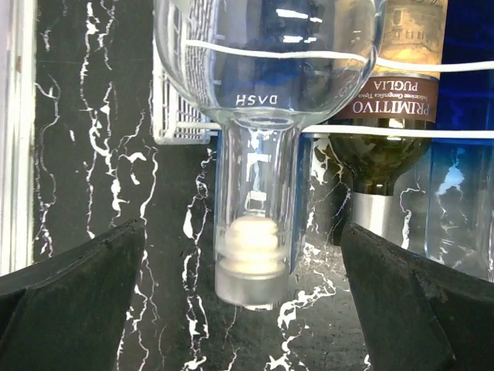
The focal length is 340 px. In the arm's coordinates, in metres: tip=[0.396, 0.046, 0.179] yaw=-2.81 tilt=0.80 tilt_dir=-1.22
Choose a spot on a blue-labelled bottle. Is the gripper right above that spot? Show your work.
Blue-labelled bottle: at (492, 175)
Where the gripper would land: (241, 228)
Error right in the image ≈ 0.204 m
Error up in the image ≈ 0.019 m
Image right, in the arm's axes = (cos(yaw), sin(yaw)) = (cos(-2.81), sin(-2.81)) = (-0.946, -0.326)
Image up, in the arm's axes = (-sin(yaw), cos(yaw)) = (0.326, -0.946)
Move = error right × image right + error up × image up = 0.204 × (-0.946, -0.326) + 0.019 × (0.326, -0.946) = (-0.187, -0.084) m
Goal = tip + move = (0.396, 0.046) + (-0.187, -0.084) = (0.209, -0.038) m
Distance to move = √((-0.187)² + (-0.084)²) = 0.205 m
Lined up (within 0.02 m)? 0.205 ≥ 0.02, so no
